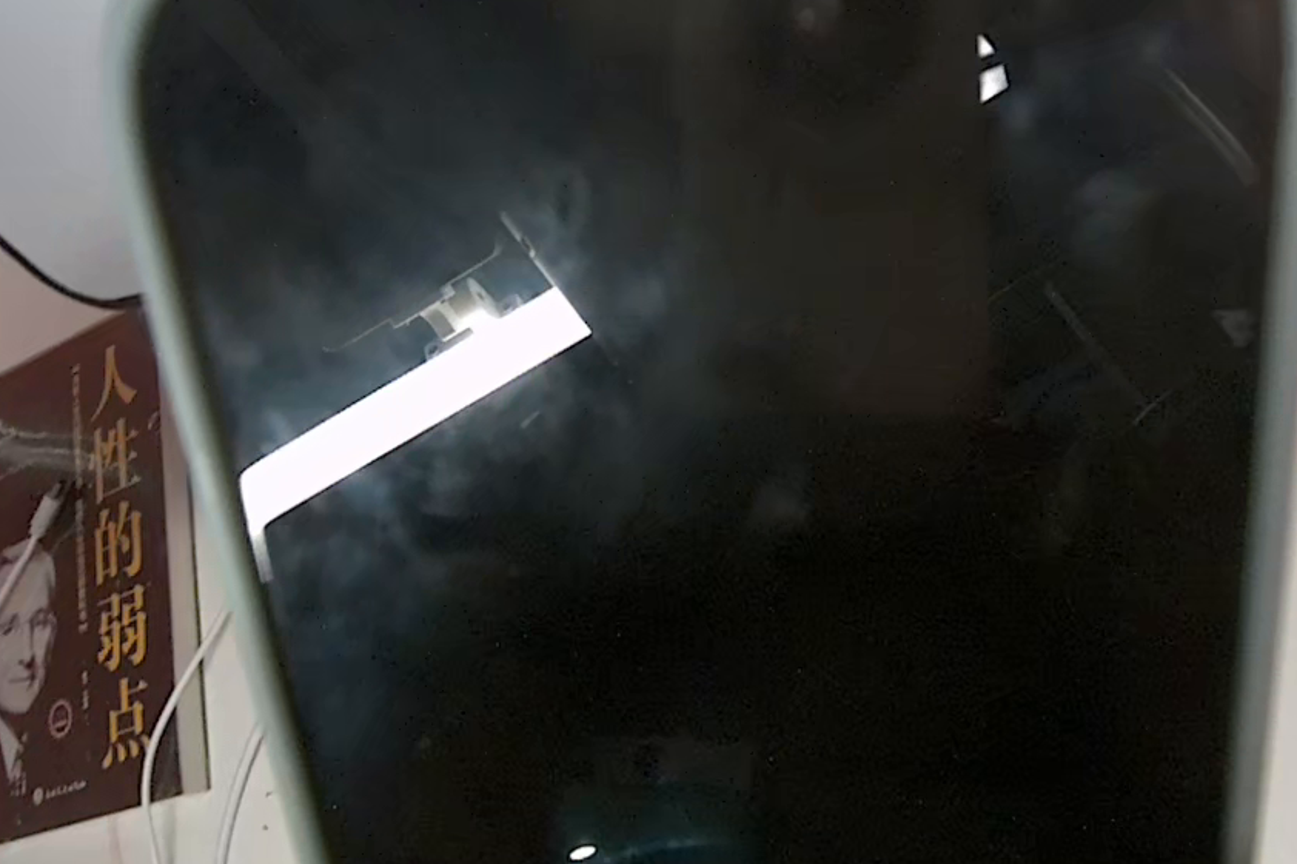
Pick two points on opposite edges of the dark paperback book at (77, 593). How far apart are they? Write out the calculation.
True size ≈ 20.6 cm
Edges: (77, 822), (79, 335)
Apparent size = √((79 - 77)² + (822 - 335)²) = 487 px
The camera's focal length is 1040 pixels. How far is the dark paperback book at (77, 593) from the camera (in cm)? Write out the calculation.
Depth = focal length × true size / apparent size = 1040 × 20.6 / 487 = 44.0 cm
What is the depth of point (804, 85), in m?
0.062
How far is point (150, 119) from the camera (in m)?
0.064
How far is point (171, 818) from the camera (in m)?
0.439
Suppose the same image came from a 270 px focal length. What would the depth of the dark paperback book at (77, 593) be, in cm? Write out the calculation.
Depth = focal length × true size / apparent size = 270 × 20.6 / 487 = 11.4 cm
